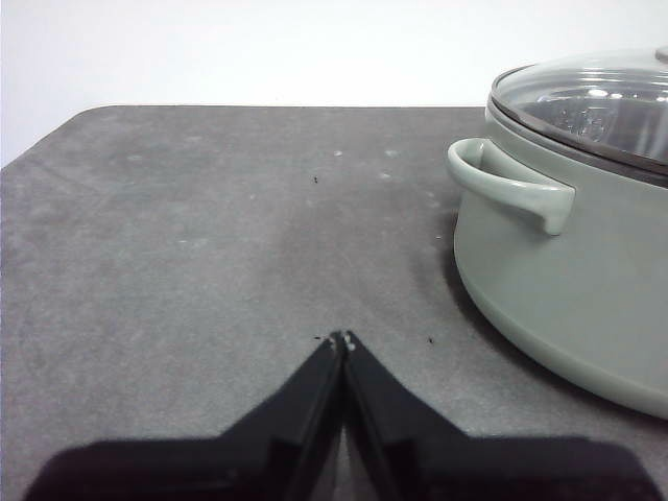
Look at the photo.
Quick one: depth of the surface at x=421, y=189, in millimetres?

Roughly 497 mm.

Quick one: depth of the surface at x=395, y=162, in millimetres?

Roughly 562 mm.

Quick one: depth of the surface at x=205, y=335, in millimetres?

Roughly 306 mm.

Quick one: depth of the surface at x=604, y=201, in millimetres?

Roughly 207 mm.

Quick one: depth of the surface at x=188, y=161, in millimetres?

Roughly 556 mm.

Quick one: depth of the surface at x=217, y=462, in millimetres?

Roughly 54 mm.

